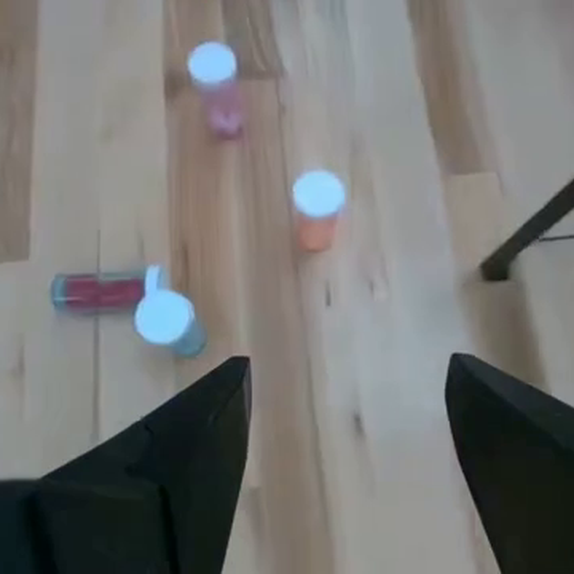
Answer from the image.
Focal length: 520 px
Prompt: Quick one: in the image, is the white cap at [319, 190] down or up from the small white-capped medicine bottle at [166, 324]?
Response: up

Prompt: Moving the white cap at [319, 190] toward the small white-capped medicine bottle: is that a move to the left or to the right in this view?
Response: left

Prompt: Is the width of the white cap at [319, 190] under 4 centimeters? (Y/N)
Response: Y.

